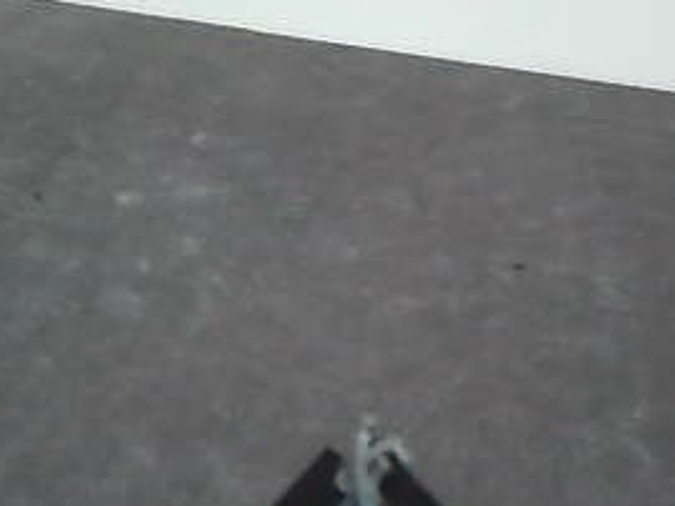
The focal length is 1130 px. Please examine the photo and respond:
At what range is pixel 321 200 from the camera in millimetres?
559

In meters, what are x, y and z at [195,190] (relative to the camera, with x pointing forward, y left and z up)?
(0.552, 0.069, 0.031)

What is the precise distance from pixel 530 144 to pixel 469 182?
0.237ft

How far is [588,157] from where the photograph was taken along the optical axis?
0.65m

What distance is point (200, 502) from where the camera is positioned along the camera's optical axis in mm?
358

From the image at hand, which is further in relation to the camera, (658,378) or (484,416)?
(658,378)

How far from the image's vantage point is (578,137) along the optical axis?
67.3 cm

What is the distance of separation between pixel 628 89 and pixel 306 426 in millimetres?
451

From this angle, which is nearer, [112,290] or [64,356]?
[64,356]

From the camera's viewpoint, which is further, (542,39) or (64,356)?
(542,39)

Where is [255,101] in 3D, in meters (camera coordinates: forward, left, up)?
(0.661, 0.048, 0.088)

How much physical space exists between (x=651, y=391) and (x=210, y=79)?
0.35 metres

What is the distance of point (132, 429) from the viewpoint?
386mm

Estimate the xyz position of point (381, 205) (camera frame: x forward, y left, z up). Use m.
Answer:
(0.562, -0.022, 0.024)

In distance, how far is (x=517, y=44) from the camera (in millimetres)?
763

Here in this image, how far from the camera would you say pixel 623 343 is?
0.47 m

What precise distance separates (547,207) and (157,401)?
0.26 meters

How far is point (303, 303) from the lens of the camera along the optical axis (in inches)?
18.52

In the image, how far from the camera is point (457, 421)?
411 mm

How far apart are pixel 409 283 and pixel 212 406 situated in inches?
5.00

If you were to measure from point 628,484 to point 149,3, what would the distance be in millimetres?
513

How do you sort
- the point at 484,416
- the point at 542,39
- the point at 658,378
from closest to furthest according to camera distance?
the point at 484,416
the point at 658,378
the point at 542,39

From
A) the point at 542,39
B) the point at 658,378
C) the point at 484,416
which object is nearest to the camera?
the point at 484,416
